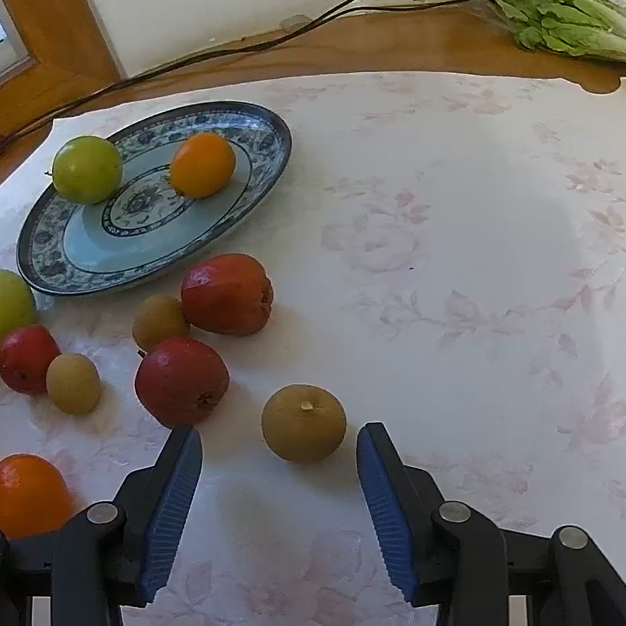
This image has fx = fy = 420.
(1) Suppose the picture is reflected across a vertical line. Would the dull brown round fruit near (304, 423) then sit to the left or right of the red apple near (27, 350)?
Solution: left
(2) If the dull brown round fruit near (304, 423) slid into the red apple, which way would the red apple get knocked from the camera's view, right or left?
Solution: left
